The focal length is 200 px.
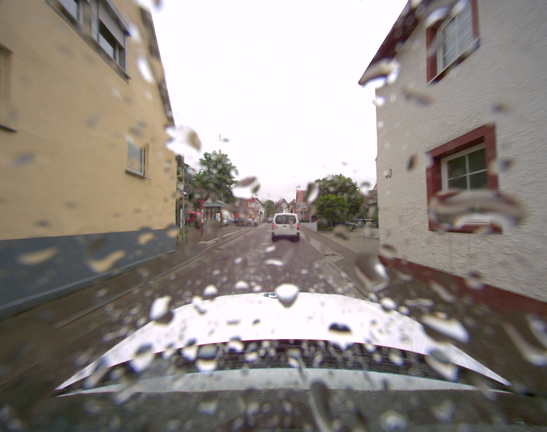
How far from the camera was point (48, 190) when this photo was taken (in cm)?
363

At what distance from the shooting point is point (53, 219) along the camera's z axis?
3724mm

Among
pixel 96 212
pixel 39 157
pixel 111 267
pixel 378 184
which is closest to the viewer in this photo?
pixel 39 157

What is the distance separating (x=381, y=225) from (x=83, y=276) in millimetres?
7507

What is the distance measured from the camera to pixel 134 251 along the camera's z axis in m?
5.98

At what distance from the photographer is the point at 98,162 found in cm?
467

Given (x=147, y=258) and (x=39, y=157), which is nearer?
(x=39, y=157)

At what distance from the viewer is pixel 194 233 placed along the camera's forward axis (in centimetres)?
1727

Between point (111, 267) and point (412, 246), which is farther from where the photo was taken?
point (111, 267)

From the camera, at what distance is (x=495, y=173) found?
9.52 ft

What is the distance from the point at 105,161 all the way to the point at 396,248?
7.57 m

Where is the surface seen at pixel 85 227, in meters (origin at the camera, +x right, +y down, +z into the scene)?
(-4.10, 0.27, 4.38)

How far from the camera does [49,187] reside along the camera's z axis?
3.65 meters

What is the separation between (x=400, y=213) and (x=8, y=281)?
7.51m

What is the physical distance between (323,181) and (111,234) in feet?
110

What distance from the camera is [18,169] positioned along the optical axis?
3.20 meters

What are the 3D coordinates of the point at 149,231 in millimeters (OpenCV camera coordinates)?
(-4228, 534, 6798)

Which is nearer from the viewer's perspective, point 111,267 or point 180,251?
point 111,267

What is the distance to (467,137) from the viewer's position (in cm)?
337

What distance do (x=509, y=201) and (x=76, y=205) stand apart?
7.34 m

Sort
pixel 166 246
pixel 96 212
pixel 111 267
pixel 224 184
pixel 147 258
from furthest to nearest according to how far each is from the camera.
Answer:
pixel 224 184 → pixel 166 246 → pixel 147 258 → pixel 111 267 → pixel 96 212

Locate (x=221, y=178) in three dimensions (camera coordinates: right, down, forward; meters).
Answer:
(-6.14, -4.01, 22.71)

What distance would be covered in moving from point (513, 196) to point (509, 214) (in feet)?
0.79
